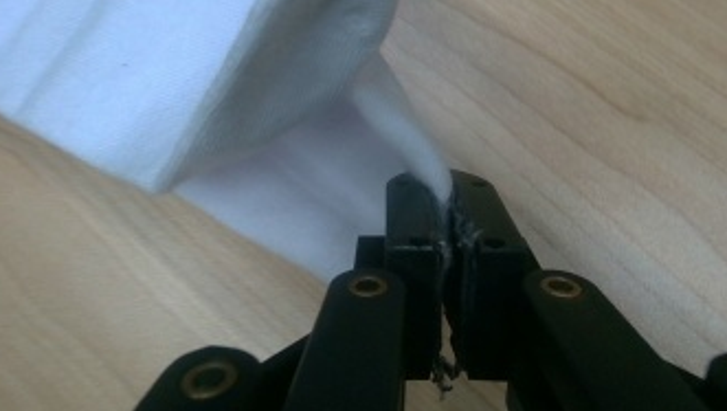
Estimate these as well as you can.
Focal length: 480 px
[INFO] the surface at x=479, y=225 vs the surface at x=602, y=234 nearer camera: The surface at x=479, y=225
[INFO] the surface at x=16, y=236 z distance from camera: 13.2 centimetres
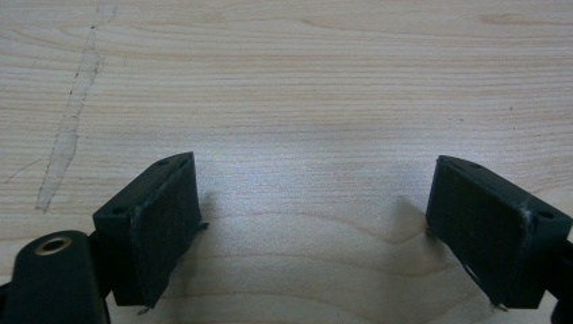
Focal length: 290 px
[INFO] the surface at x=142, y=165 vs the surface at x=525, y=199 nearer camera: The surface at x=525, y=199
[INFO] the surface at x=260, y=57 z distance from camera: 13.5 centimetres
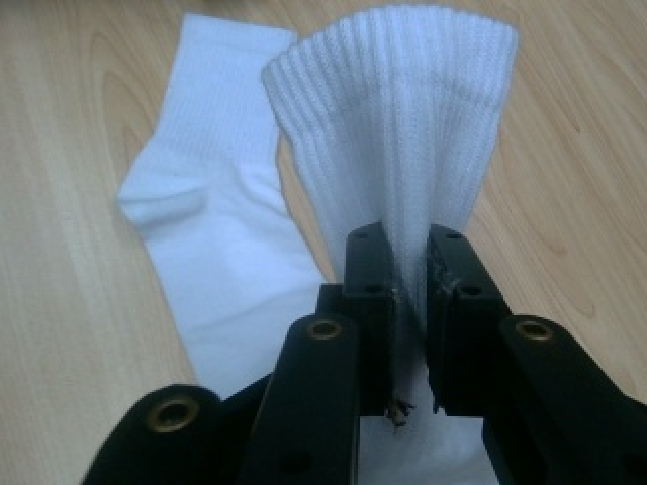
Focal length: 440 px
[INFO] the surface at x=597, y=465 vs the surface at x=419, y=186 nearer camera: The surface at x=597, y=465
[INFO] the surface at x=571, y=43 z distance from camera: 31.9 centimetres
